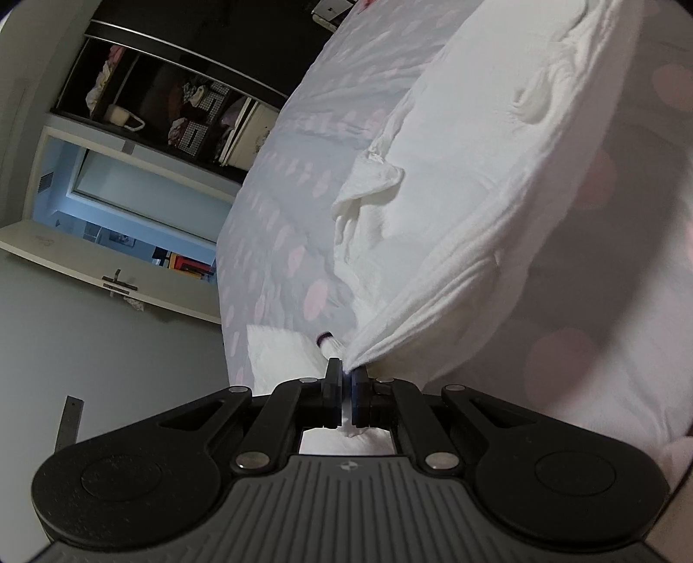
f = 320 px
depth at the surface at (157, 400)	1387 mm
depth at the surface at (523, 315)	233 mm
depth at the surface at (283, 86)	2027 mm
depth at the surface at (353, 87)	709 mm
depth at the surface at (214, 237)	3428 mm
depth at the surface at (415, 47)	527 mm
